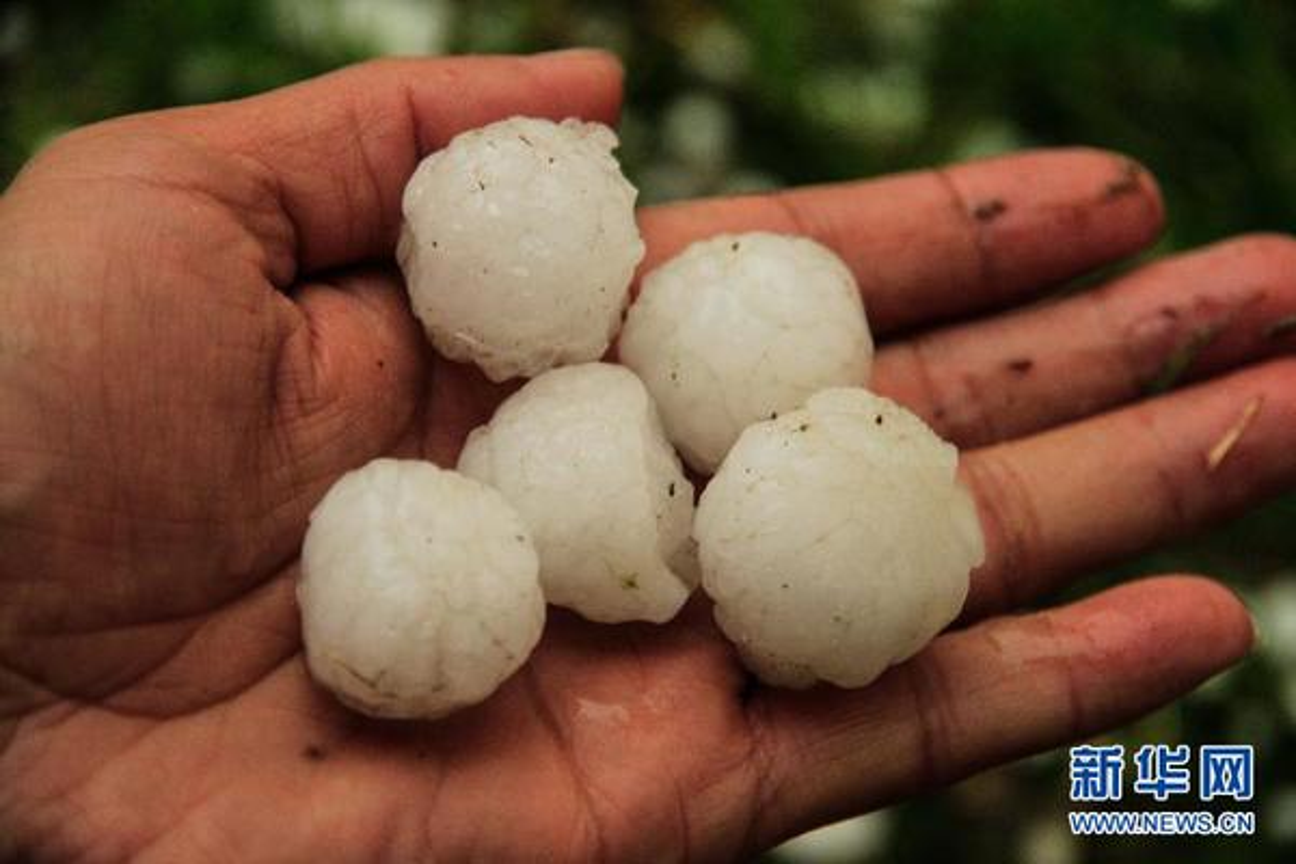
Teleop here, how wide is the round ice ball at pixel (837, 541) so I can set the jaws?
Approx. 3.8 centimeters
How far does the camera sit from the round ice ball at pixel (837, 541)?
Approx. 29.3 centimeters
